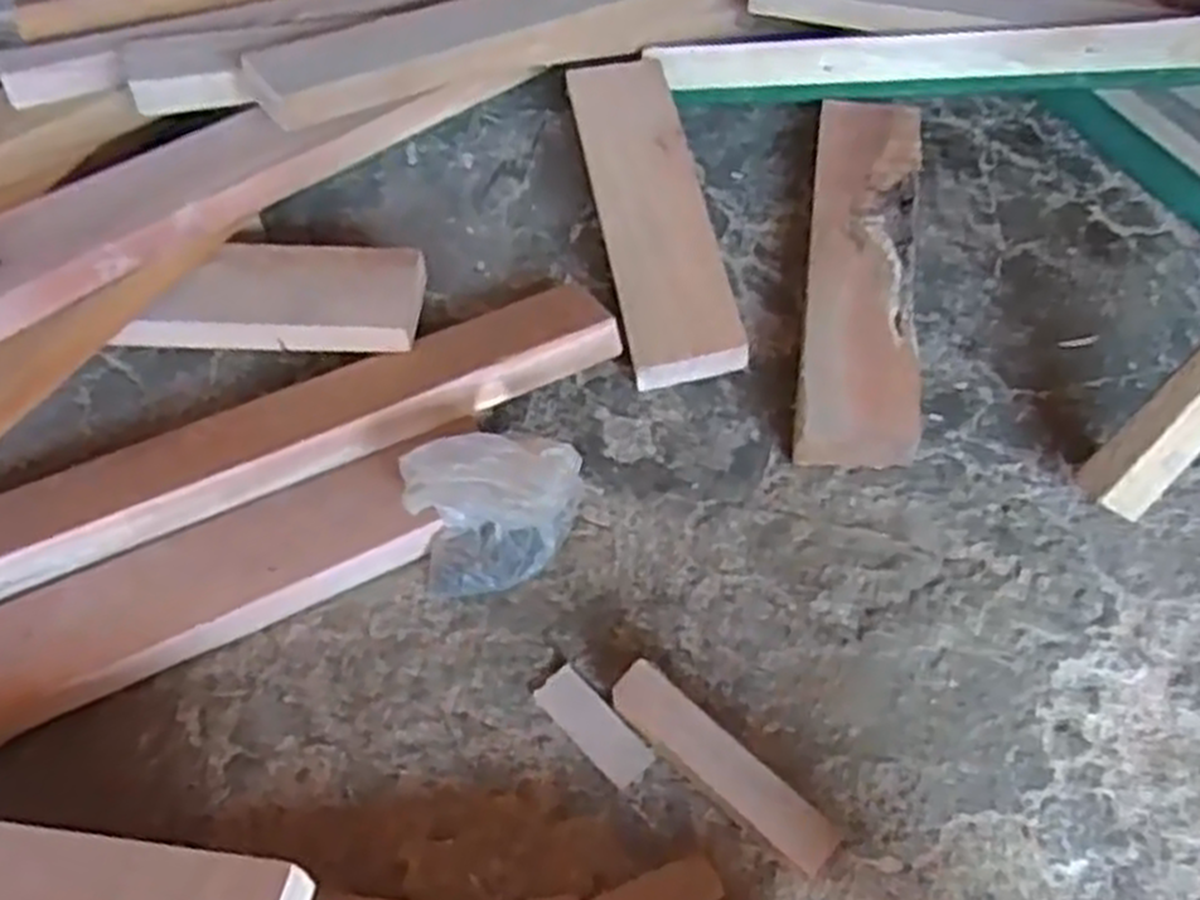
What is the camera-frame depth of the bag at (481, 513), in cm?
64.3
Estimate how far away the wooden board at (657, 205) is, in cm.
78.7
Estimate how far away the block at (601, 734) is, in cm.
60.4
